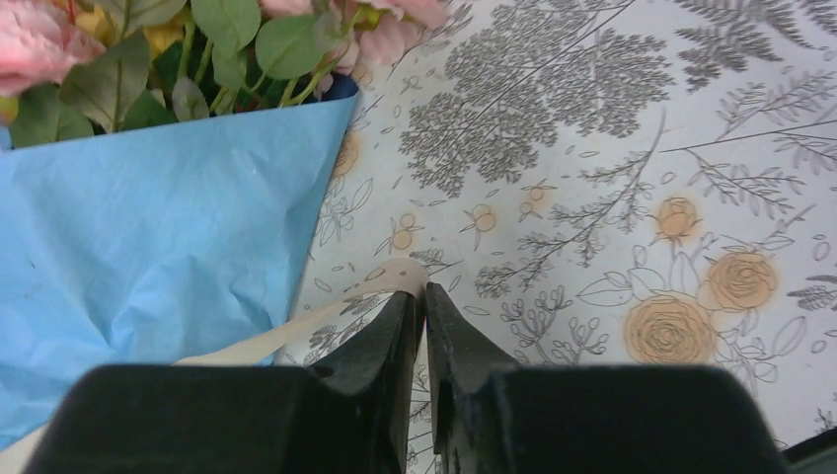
(1) If the box drawn around the cream ribbon seen at (402, 271) is expanded until it covers the stem seen at (210, 44) too, which vertical edge of the box stays where it was, the right or left one?
Solution: right
(2) If pixels are streamed from the bottom row upward, does the stem seen at (210, 44) arrive after the cream ribbon seen at (402, 271)?
Solution: yes
(3) Would a sideways shift to the camera's right take the gripper away from or toward the stem seen at (210, 44)?
Solution: away from
